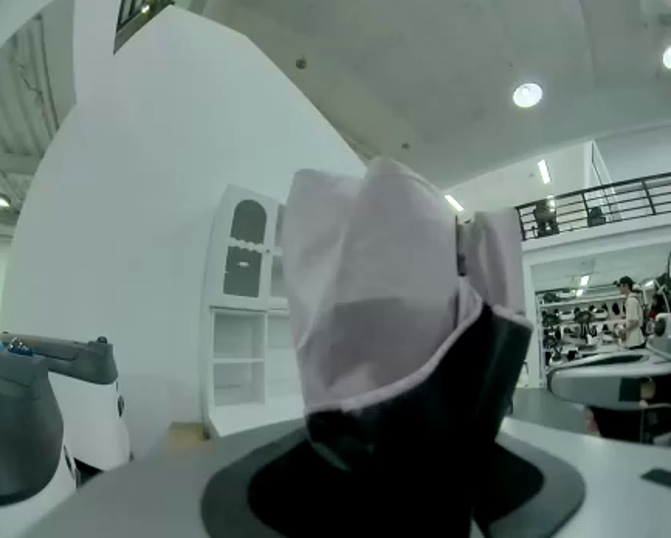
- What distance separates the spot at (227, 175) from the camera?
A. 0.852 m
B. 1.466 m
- B
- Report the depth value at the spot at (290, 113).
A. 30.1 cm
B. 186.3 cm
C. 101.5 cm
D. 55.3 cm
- B
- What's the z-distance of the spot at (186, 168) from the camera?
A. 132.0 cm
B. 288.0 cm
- A
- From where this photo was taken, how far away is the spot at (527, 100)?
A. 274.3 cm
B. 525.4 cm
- A
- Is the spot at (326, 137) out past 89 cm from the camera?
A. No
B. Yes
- B
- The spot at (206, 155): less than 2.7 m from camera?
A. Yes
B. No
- A
